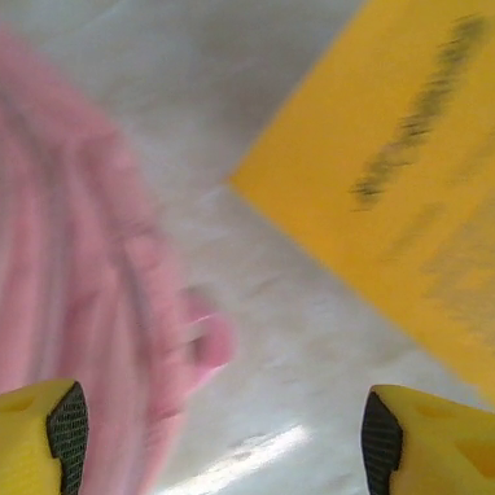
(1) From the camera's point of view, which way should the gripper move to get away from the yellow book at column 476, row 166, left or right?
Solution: left
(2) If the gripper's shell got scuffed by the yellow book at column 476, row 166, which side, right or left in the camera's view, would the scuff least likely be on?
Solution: left
